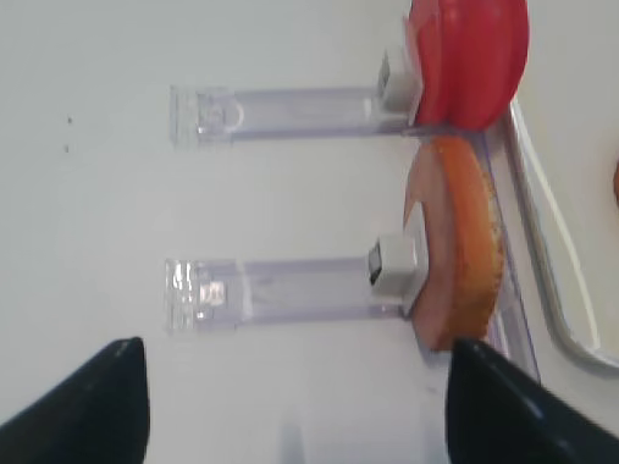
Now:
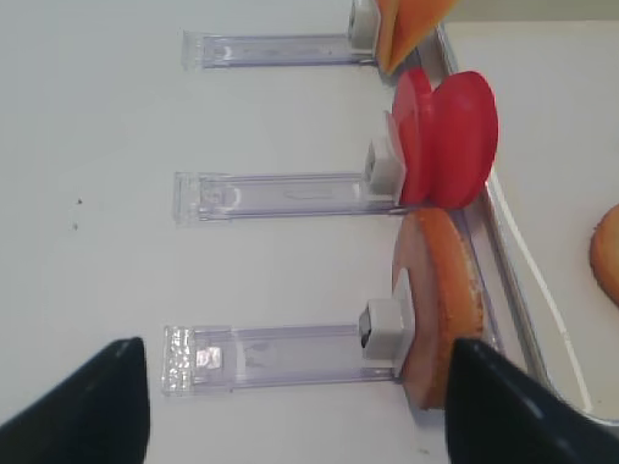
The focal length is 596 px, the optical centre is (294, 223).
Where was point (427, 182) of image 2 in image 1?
[446, 102]
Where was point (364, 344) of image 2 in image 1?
[373, 282]
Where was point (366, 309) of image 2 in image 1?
[377, 245]
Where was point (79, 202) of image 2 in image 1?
[69, 119]
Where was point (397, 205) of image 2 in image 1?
[411, 125]
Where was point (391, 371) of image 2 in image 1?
[400, 308]
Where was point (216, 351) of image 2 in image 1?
[219, 285]
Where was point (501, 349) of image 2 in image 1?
[515, 282]
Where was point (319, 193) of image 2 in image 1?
[326, 112]
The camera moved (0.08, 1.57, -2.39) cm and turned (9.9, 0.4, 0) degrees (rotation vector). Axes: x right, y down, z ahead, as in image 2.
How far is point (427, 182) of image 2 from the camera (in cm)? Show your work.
Match in image 1: (446, 102)
Lens distortion: small
Corrected for the turn = (446, 102) rotated by (-9.9, -0.4, 0) degrees = (439, 207)
Parallax in y = 207 - 182 = 25 px
Pixels from centre = 207 - 223 = -16 px
Depth = (focal length · move down - pixels from centre · move ahead) / parallax = (596 · 1.57 - (-16) · (-2.39)) / 25 = (935.72 - 38.24) / 25 = 897.48 / 25 = 35.9 cm
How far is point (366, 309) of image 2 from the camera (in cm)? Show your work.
Match in image 1: (377, 245)
Lens distortion: small
Corrected for the turn = (377, 245) rotated by (-9.9, -0.4, 0) degrees = (375, 350)
Parallax in y = 350 - 309 = 41 px
Pixels from centre = 350 - 223 = 127 px
Depth = (focal length · move down - pixels from centre · move ahead) / parallax = (596 · 1.57 - 127 · (-2.39)) / 41 = (935.72 - (-303.53)) / 41 = 1239.25 / 41 = 30.2 cm
